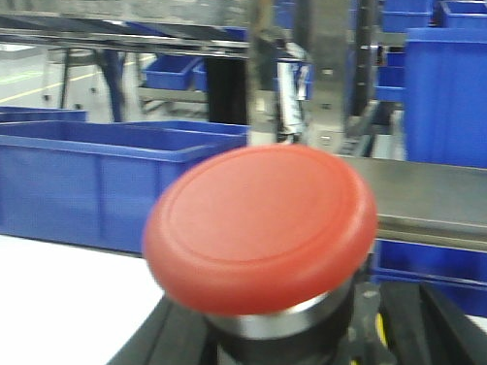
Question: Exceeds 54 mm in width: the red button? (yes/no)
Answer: no

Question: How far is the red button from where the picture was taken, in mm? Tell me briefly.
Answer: Maybe 74 mm.

